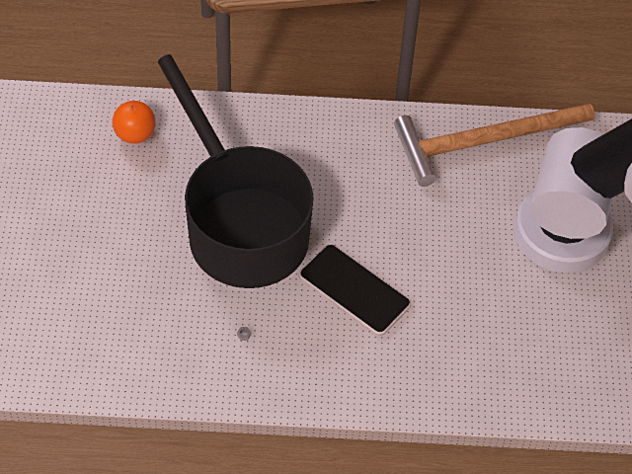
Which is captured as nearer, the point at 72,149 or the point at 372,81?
the point at 72,149

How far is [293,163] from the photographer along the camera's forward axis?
2.074 m

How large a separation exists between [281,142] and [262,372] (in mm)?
377

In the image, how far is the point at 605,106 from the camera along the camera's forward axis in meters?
3.447

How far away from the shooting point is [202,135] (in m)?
2.092

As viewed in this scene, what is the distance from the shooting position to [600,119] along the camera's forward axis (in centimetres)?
225.5

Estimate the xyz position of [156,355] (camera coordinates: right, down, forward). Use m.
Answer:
(-0.207, 0.155, 2.010)

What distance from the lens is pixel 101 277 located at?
2.074 m

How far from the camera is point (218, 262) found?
2.034 m

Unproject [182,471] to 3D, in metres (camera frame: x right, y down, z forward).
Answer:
(-0.252, 0.442, 2.913)

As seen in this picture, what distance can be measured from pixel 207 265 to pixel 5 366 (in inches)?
11.62

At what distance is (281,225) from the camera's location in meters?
2.127

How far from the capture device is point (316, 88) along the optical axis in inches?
135.80

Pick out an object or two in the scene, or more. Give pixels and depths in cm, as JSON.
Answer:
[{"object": "pot", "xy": [243, 204], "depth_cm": 214.4}, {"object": "phone", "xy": [355, 289], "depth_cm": 206.7}]

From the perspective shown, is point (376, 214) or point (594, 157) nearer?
point (594, 157)

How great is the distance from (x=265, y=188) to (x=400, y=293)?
250 mm

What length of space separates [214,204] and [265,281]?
149 millimetres

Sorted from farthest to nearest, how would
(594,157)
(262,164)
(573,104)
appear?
(573,104), (262,164), (594,157)
